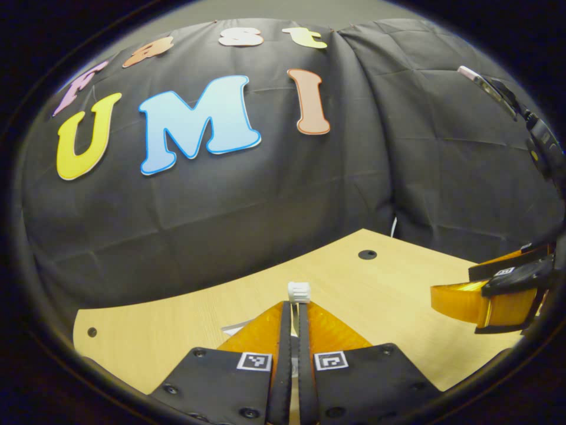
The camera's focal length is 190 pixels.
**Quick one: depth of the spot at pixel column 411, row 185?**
~72 cm.

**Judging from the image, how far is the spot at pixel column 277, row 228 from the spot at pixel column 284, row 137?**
~35 cm.

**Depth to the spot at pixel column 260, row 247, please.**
~63 cm.

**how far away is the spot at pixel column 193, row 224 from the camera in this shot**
~54 cm.

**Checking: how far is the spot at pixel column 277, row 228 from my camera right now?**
~64 cm.

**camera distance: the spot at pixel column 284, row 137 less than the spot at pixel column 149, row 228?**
No.

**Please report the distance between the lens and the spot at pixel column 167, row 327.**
~35 cm.

